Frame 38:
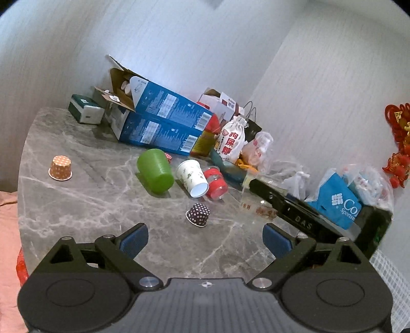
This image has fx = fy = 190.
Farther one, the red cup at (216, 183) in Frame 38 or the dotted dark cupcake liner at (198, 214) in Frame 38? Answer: the red cup
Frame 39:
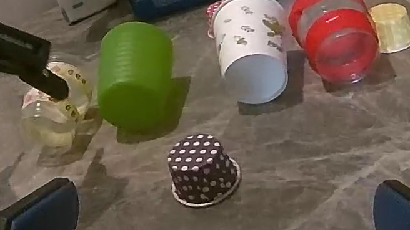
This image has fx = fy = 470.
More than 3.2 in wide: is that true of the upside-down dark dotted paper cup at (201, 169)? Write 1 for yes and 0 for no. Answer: 0
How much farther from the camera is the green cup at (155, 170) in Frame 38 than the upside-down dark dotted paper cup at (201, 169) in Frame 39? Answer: 4 in
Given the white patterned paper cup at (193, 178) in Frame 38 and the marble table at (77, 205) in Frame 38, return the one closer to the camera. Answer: the marble table
